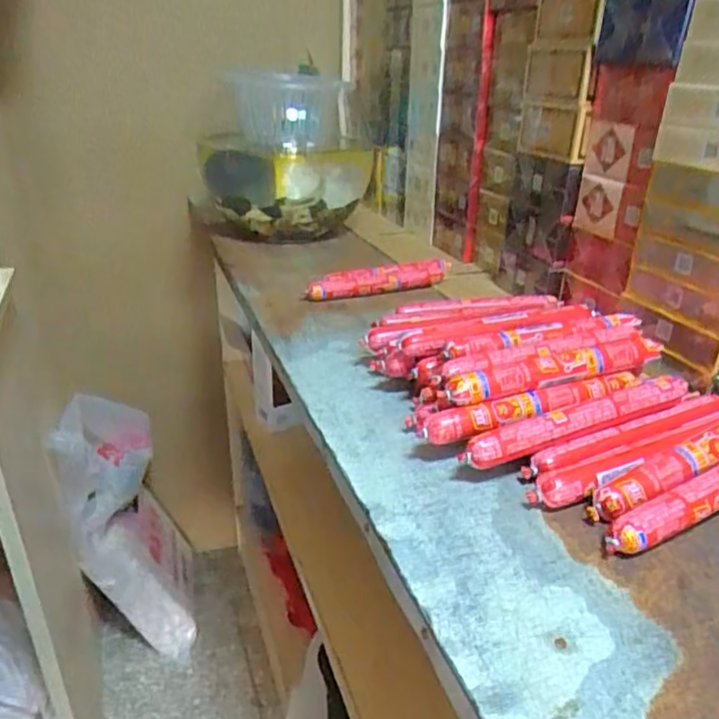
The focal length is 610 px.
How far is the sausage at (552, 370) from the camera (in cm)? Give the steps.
Edge pixels: (444, 394), (662, 346)
True size ≈ 14.5 cm
Size in pixels = sqrt((662 - 444)^2 + (394 - 346)^2) = 223 px
Distance = focal length * true size / size in pixels = 610 * 14.5 / 223 = 39.7 cm
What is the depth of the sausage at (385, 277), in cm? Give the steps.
Edge pixels: (306, 290), (448, 272)
True size ≈ 15.6 cm
Size in pixels = sqrt((448 - 306)^2 + (290 - 272)^2) = 143 px
Distance = focal length * true size / size in pixels = 610 * 15.6 / 143 = 66.5 cm
